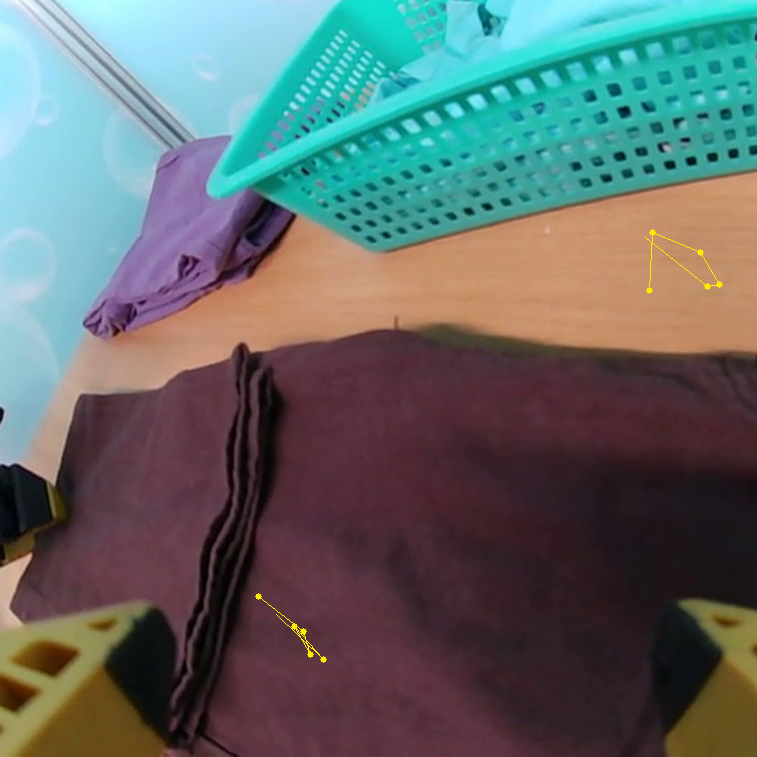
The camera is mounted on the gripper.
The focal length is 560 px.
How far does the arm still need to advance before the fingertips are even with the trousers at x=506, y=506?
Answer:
3.3in
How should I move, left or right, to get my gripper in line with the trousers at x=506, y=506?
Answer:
Right
